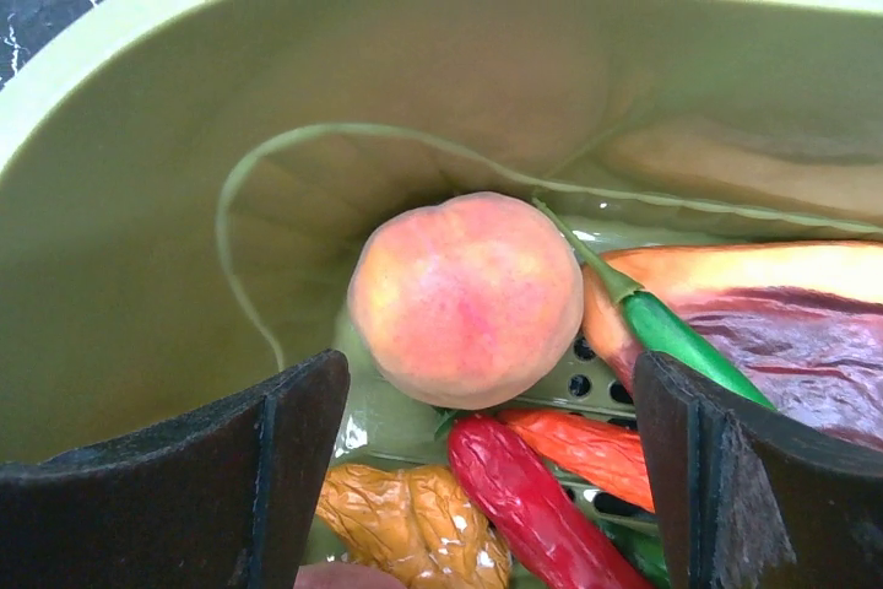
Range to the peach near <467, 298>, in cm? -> About 15.3 centimetres from the camera.
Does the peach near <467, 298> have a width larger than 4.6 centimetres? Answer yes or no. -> yes
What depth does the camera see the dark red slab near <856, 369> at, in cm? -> About 18.0 centimetres.
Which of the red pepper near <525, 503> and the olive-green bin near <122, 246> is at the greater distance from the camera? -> The red pepper is further.
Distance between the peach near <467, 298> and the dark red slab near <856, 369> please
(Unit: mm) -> About 135 millimetres apart.
